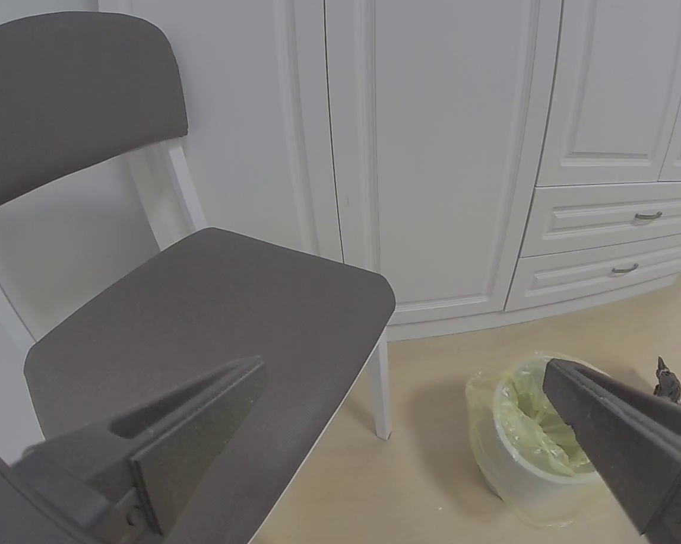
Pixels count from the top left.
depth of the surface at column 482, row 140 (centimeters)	47.0
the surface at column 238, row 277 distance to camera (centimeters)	40.9
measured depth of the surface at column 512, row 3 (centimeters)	31.4
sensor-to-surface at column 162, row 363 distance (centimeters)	30.7
